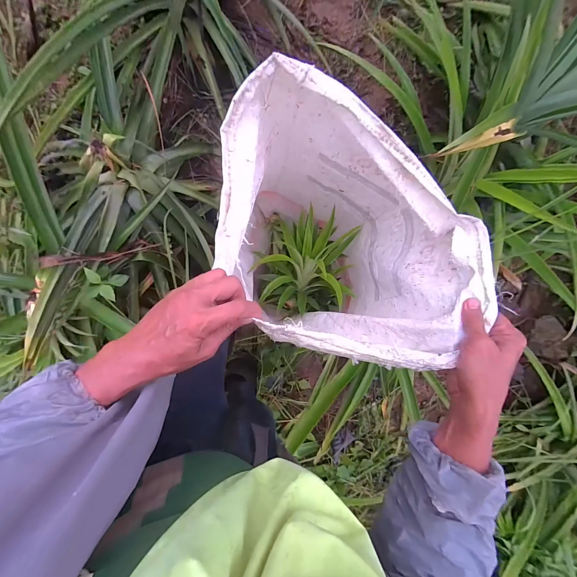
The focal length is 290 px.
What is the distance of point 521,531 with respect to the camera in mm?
1196

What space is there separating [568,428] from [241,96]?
175.1 centimetres

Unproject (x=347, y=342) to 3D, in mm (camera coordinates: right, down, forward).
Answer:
(69, 64, 343)

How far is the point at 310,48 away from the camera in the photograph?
1.01 metres

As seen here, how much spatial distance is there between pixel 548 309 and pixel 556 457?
0.64 meters

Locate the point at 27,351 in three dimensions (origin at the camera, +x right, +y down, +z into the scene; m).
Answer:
(-0.690, 0.165, 0.772)

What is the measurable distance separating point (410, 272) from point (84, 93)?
1.03 meters

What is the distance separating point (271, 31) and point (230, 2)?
0.14 m

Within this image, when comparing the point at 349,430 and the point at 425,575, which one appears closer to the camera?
the point at 425,575

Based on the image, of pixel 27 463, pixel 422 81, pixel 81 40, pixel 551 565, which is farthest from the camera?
pixel 551 565

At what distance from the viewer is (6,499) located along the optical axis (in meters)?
0.17

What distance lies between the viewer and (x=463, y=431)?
34.0cm

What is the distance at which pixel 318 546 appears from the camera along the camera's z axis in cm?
19.8

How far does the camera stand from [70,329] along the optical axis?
900 millimetres

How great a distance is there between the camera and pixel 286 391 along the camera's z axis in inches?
52.31

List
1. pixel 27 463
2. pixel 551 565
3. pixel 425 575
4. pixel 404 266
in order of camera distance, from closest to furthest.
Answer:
pixel 27 463 < pixel 425 575 < pixel 404 266 < pixel 551 565

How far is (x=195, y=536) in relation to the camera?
17.2 centimetres

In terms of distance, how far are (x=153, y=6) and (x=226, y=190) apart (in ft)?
2.65

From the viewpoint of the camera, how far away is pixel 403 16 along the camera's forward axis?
965 millimetres

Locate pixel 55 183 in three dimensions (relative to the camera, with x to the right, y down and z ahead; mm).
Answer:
(-812, -365, 1018)

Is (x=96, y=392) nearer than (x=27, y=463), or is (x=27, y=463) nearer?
(x=27, y=463)

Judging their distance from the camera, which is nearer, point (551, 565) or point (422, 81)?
point (422, 81)

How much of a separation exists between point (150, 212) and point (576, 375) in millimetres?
1691
